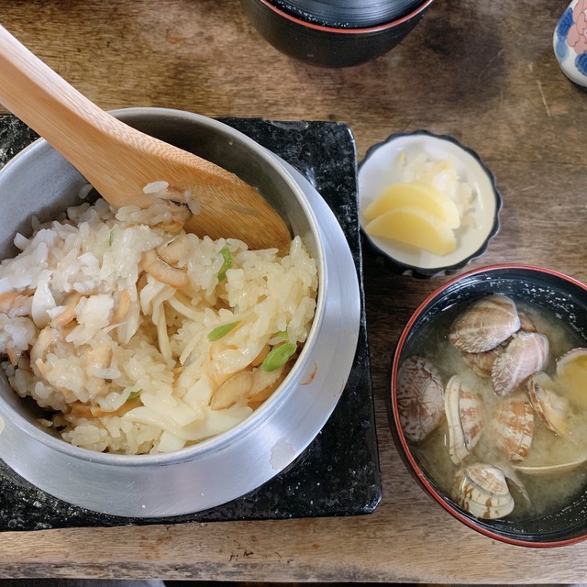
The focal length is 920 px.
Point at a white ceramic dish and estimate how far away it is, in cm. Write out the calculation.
Position in the image: (465, 169)
Edges: (386, 139), (476, 255)
Size in pixels = sqrt((476 - 386)^2 + (255 - 139)^2) = 147 px
Real size ≈ 6.8 cm
Distance = focal length * real size / size in pixels = 920 * 6.8 / 147 = 42.6 cm
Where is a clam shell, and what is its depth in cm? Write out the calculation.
Position in the image: (419, 398)
Edges: (418, 357), (420, 440)
Size in pixels = sqrt((420 - 418)^2 + (440 - 357)^2) = 83 px
Real size ≈ 3.5 cm
Distance = focal length * real size / size in pixels = 920 * 3.5 / 83 = 38.8 cm
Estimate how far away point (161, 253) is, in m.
0.336
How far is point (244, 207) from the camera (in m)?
0.338
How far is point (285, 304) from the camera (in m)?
0.325
